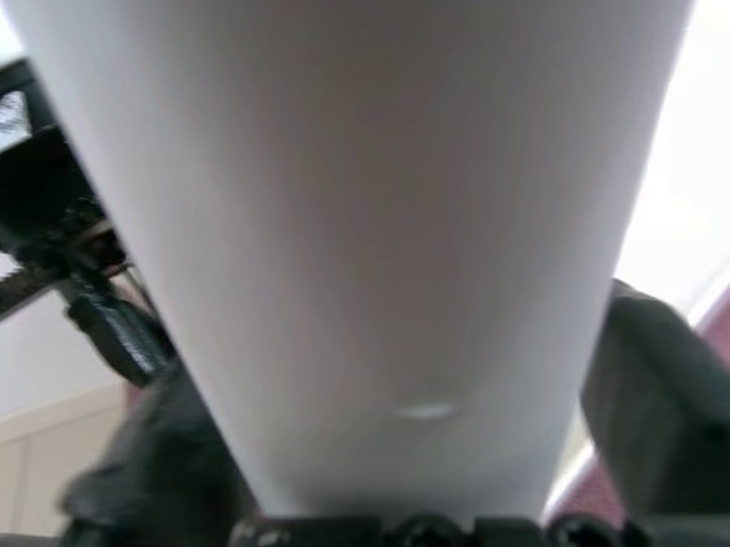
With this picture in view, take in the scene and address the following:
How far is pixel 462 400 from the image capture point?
6.4cm

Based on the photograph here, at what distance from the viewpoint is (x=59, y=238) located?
0.466 feet

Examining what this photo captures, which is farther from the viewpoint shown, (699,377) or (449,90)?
(699,377)

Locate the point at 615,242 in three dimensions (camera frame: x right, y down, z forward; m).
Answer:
(0.029, -0.004, 0.060)

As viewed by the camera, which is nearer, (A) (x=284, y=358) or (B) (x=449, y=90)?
(B) (x=449, y=90)

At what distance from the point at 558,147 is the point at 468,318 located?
2.0cm

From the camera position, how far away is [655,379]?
68mm

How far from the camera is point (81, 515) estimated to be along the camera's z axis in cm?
6.3

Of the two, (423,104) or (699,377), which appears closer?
(423,104)

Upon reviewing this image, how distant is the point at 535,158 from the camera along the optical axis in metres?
0.05

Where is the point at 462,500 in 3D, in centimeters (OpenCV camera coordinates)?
(1.3, 3.0, 7.1)

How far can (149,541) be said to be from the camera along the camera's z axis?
0.06 metres

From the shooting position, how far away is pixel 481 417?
0.07 m

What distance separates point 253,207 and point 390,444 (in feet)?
0.11

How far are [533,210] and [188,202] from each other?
1.29 inches

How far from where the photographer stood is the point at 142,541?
0.207 feet

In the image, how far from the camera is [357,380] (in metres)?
0.06

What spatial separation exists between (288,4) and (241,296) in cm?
3.0

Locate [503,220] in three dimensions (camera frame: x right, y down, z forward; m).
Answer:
(0.013, -0.005, 0.049)

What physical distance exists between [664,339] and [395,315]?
0.04m

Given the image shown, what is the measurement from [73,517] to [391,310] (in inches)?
1.75
